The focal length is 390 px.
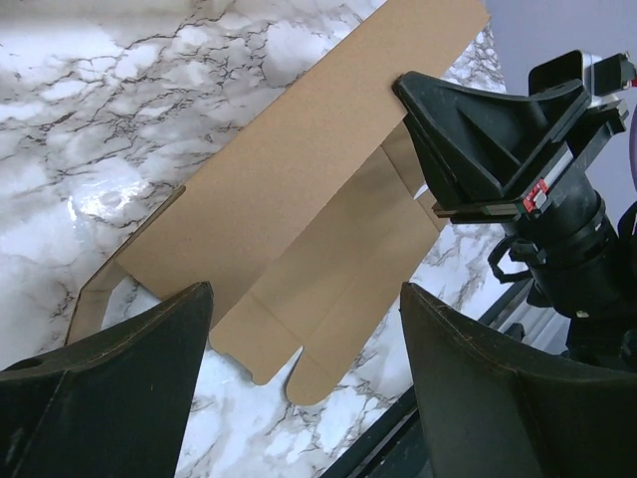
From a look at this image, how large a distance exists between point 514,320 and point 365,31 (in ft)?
1.53

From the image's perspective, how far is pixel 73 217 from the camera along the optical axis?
217 mm

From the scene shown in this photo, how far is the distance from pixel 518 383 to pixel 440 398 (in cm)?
4.3

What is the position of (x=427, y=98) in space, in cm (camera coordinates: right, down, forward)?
(5.5, -7.6, 20.2)

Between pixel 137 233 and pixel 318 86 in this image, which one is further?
pixel 318 86

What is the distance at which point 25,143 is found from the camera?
0.676 feet

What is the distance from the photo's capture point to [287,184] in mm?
176

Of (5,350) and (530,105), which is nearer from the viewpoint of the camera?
(5,350)

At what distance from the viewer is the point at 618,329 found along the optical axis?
0.848ft

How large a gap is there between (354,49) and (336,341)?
223mm

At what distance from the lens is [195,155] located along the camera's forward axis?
10.46 inches

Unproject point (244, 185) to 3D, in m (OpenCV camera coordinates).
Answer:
(-0.033, -0.025, 0.168)

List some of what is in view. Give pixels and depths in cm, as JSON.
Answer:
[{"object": "sheet", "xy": [299, 199], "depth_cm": 17.7}]

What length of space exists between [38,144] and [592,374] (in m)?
0.26

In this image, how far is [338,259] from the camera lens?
0.34 metres

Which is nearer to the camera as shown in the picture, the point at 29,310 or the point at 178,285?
the point at 178,285

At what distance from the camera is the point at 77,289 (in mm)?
216

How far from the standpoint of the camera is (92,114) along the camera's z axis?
0.23m
